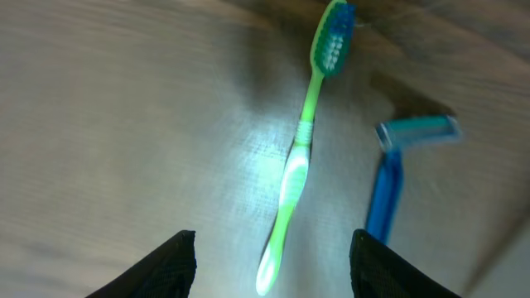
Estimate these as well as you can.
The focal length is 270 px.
forward gripper travel left to the blue razor @ [422, 131] (centimetres) ... 5.1
the green toothbrush @ [330, 46] left or right of hand ... right
gripper line to the green toothbrush @ [330, 46], vertical (wrist cam) (centimetres; count up as positive) ... +6.1
